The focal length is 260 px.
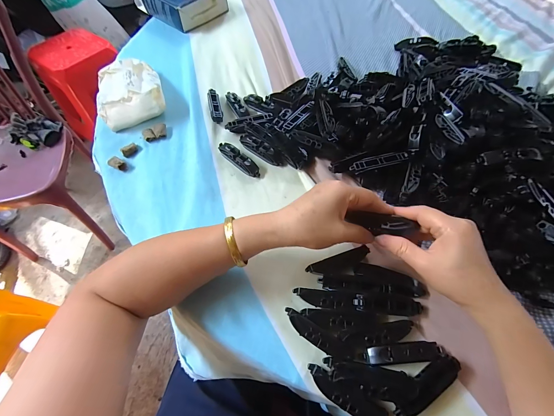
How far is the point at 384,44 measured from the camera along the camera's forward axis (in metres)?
0.581

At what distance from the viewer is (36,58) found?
3.750 ft

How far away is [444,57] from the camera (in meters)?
0.481

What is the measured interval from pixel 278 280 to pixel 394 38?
0.608 metres

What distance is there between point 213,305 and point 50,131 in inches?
43.19

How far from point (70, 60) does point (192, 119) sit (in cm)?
116.8

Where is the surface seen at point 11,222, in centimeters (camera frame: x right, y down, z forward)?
(-139.9, 7.6, 138.2)

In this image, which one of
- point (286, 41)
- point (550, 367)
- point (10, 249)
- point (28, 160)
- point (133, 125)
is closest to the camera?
point (550, 367)

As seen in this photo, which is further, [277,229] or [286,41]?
[286,41]

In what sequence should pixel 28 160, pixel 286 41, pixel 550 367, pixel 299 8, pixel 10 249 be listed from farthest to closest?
1. pixel 10 249
2. pixel 28 160
3. pixel 299 8
4. pixel 286 41
5. pixel 550 367

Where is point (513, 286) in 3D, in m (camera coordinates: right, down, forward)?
(0.276, 0.091, 0.306)

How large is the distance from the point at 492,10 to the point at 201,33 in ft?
2.398

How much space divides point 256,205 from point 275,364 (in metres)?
0.194

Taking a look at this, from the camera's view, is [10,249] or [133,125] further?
[10,249]

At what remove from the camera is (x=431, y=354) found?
266 millimetres

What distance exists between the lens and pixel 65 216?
1.394 meters

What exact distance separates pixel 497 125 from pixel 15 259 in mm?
1816

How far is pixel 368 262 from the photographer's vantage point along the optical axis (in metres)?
0.324

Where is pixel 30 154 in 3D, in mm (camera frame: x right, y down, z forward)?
(-937, -203, 999)

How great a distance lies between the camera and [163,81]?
50.7 centimetres

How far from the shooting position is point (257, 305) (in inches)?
11.86

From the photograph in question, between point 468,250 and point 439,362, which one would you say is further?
point 439,362

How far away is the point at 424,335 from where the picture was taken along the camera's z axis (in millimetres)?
285
